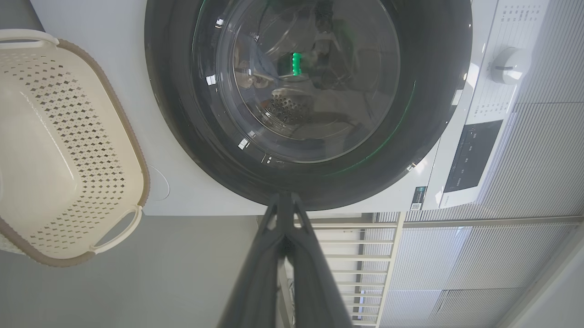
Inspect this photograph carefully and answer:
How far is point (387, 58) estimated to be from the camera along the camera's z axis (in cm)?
36.6

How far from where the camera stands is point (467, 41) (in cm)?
30.6

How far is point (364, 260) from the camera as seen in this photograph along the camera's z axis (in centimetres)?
198.2

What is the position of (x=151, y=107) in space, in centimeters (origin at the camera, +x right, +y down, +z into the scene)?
(-26.4, -10.6, 42.3)

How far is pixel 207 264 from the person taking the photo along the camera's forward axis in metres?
0.909

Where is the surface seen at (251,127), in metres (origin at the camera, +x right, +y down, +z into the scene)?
(-0.078, -0.070, 0.445)

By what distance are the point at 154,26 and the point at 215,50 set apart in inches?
3.52

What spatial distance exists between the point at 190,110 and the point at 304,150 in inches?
8.55

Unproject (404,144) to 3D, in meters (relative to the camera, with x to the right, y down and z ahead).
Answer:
(0.191, -0.032, 0.379)

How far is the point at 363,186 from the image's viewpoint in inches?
16.21

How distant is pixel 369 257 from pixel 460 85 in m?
1.954

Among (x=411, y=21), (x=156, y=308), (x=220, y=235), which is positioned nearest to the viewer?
(x=411, y=21)

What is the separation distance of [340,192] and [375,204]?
0.399 feet

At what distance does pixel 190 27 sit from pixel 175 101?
11.3 cm

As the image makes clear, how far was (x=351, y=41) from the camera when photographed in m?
0.383

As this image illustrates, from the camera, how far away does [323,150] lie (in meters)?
0.439

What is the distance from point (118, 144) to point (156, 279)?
429mm

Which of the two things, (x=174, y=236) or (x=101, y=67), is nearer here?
(x=101, y=67)

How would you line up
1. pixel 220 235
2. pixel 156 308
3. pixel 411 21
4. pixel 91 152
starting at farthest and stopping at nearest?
pixel 220 235, pixel 156 308, pixel 91 152, pixel 411 21

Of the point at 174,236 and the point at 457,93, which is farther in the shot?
the point at 174,236

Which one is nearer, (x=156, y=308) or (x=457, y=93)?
(x=457, y=93)

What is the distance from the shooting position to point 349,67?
0.402 meters

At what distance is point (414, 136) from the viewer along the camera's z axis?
0.372m
